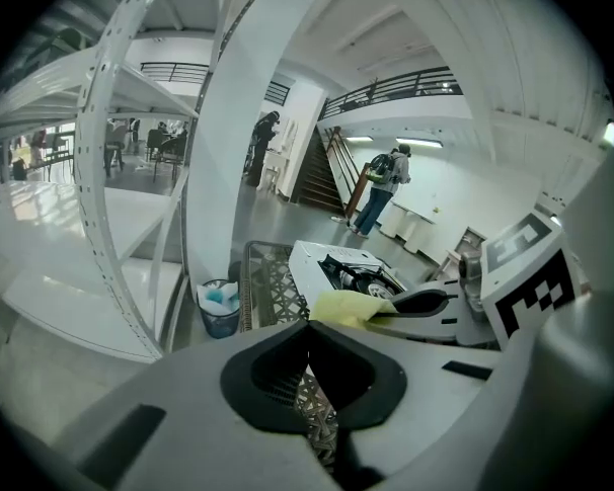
Which one is deeper in the image, pixel [251, 319] or the cloth at [346, 307]? Reply in plain English.
Comparing how far the cloth at [346, 307] and pixel [251, 319] are from the camera, the farther is pixel [251, 319].
From where this photo was taken, how far away is pixel [236, 319]? A rough figure will do. Reply in plain English.
From where the picture was taken, pixel [236, 319] is about 0.6m away.
Let me know the depth of pixel [354, 146]. A rough figure will do. Reply in plain English.
In camera coordinates, pixel [354, 146] has a depth of 4.4m.
Camera-to-pixel [248, 178] range? A rough figure will do. Reply in plain English.
Pixel [248, 178] appears at a camera distance of 2.8m.
I want to know how far pixel [285, 188] is from the cloth at [346, 307]. A rough figure will do. Reply in plain English.
The distance of pixel [285, 188] from the cloth at [346, 307] is about 2.8m.
Calculate the distance from pixel [416, 232] to pixel [248, 178]. A rough figure will do. Reply in plain English.
Straight-line distance, pixel [416, 232] to pixel [248, 178]: 3.6m.
In this picture, how far from the camera is pixel [285, 188]? A rough figure will do. Reply in plain English.
In this image, the depth of pixel [285, 188] is roughly 2.7m.
